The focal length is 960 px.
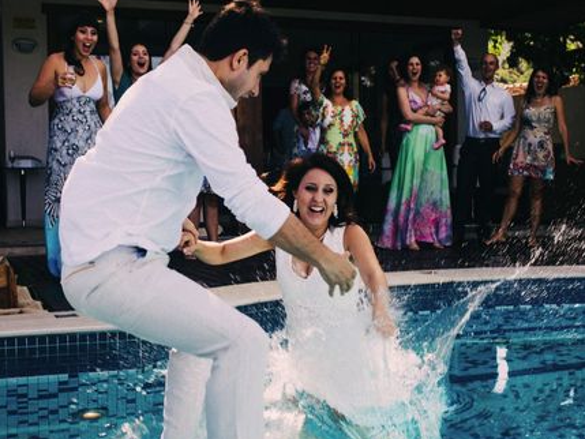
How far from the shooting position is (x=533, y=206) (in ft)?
29.8

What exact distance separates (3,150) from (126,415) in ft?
25.9

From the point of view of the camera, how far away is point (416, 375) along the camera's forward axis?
14.8 feet

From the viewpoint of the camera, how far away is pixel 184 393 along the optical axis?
10.1ft

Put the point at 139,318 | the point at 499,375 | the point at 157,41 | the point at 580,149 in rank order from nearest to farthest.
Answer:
the point at 139,318, the point at 499,375, the point at 157,41, the point at 580,149

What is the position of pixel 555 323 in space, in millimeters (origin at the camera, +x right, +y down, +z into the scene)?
(1748, 693, 6389)

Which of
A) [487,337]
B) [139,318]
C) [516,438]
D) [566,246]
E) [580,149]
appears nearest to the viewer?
[139,318]

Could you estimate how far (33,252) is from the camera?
889 cm

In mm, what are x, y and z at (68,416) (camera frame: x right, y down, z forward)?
(-987, 870, 4242)

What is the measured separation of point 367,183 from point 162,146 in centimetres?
863

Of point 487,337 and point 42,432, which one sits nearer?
point 42,432

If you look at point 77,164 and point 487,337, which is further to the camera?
point 487,337

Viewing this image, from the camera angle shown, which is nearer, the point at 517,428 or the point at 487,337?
the point at 517,428

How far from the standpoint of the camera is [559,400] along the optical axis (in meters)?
4.53

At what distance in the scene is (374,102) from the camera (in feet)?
45.9

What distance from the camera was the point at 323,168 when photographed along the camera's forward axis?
373cm

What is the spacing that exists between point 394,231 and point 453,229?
82 cm

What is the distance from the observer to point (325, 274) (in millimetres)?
2591

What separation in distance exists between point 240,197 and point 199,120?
0.23 meters

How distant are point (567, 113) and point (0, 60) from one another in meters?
8.88

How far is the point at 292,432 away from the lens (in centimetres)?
384

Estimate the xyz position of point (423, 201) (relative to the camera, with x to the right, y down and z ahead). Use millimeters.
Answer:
(1187, -167, 8753)

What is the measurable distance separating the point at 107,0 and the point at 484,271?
3215mm
